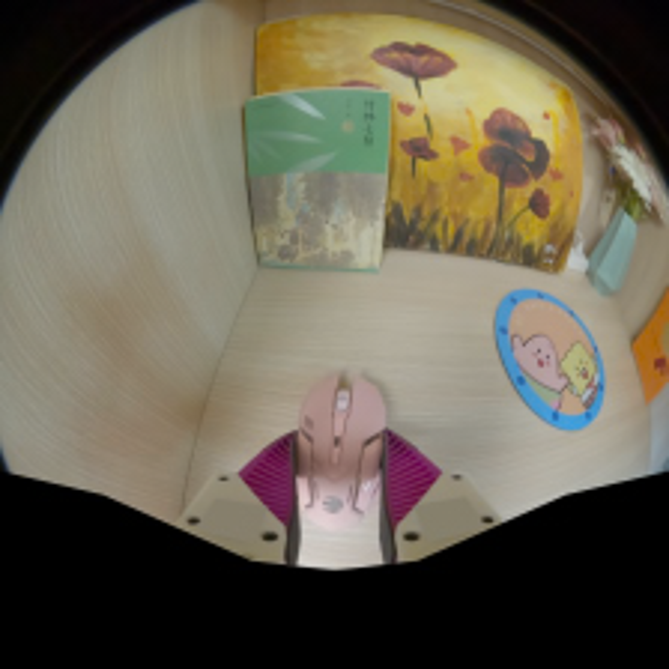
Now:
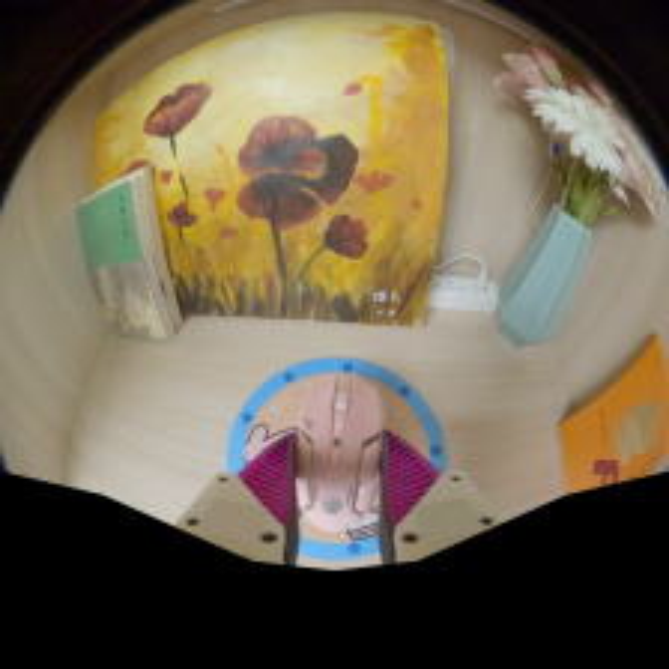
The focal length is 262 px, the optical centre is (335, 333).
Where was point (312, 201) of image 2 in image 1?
[526, 174]
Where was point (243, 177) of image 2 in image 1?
[485, 140]
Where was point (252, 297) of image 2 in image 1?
[469, 235]
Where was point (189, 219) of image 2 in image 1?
[428, 154]
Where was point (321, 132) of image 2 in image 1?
[533, 134]
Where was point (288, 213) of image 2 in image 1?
[512, 177]
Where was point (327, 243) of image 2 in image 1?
[529, 205]
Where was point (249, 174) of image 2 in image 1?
[490, 140]
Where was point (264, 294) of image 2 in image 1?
[480, 234]
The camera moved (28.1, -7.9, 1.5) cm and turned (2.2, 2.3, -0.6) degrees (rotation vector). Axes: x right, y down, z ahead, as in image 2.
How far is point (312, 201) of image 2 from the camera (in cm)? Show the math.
Same point in image 1: (526, 174)
Lens distortion: too large to triangulate
Depth: about 23.4 cm
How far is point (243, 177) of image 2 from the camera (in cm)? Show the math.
Same point in image 1: (485, 140)
Lens distortion: too large to triangulate
Depth: about 22.0 cm
